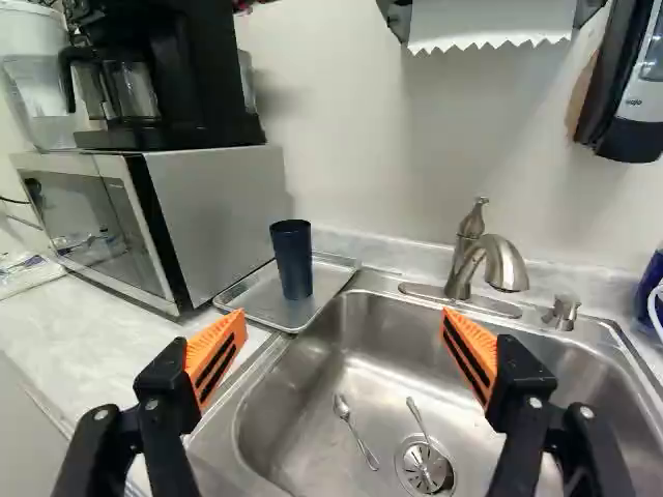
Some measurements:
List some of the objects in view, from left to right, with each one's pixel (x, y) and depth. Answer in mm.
- black coffee maker: [160, 75]; 450 mm
- silver microwave: [168, 232]; 417 mm
- metal tray: [260, 294]; 579 mm
- stainless steel sink: [274, 430]; 446 mm
- dark blue cup: [291, 242]; 500 mm
- metal spoon: [341, 408]; 551 mm
- metal sink strainer: [422, 468]; 467 mm
- white paper towel: [443, 25]; 329 mm
- soap dispenser: [471, 227]; 485 mm
- silver faucet: [506, 270]; 316 mm

